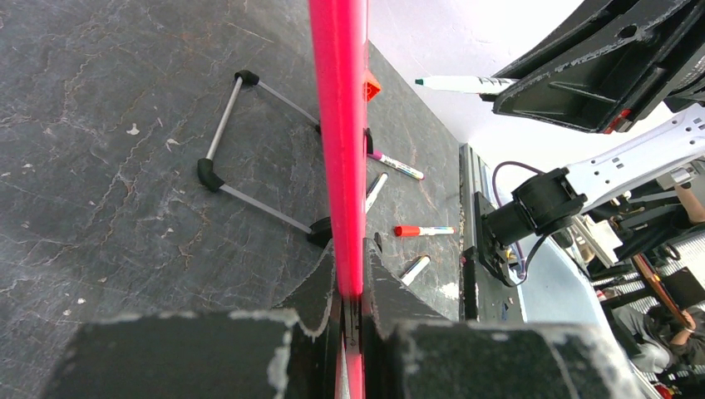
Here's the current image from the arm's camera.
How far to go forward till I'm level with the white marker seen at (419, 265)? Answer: About 11.6 cm along the axis.
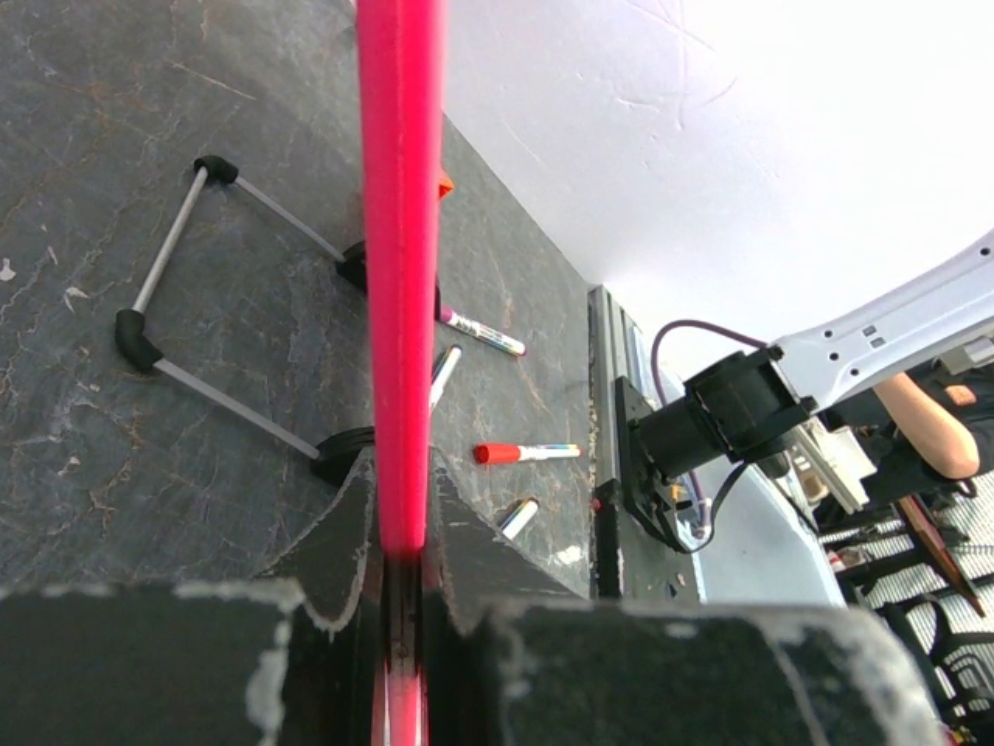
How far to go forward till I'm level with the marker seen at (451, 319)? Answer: About 25.4 cm along the axis.
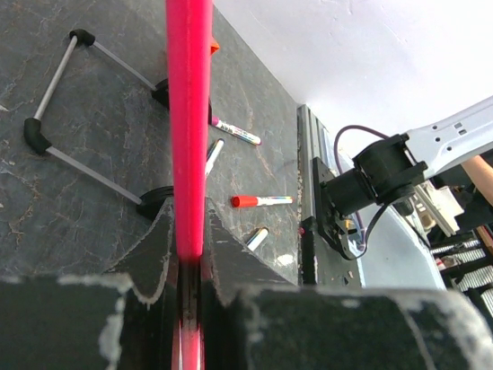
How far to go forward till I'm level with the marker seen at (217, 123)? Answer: About 25.4 cm along the axis.
